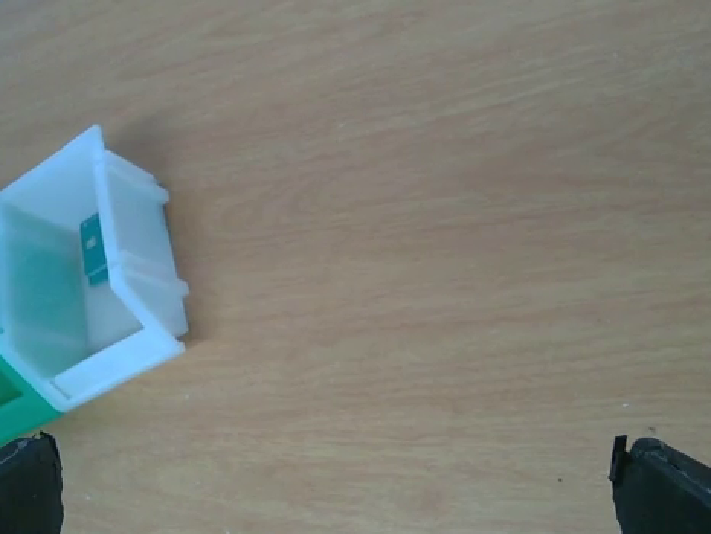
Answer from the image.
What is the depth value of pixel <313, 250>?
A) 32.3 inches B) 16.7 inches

B

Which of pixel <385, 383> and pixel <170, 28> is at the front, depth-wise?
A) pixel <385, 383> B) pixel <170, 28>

A

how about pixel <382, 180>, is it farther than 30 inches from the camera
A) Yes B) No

B

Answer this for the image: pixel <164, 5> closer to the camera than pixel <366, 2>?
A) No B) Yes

A

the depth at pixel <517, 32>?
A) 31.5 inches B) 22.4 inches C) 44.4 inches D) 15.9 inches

D

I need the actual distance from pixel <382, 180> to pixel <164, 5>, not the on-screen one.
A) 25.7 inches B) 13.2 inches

B

